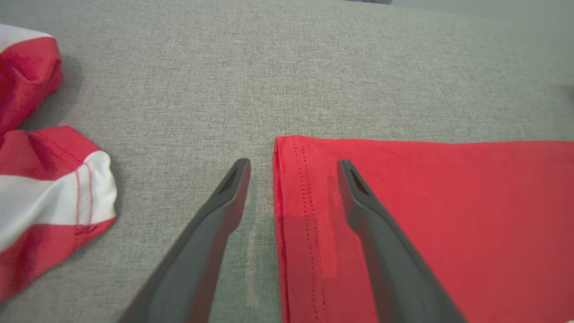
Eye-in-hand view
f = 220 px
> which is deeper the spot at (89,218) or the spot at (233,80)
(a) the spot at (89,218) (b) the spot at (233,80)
b
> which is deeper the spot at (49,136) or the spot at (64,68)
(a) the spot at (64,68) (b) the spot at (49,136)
a
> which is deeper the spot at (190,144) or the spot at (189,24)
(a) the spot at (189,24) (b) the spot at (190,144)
a
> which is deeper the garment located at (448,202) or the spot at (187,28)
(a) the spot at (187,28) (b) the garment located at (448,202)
a
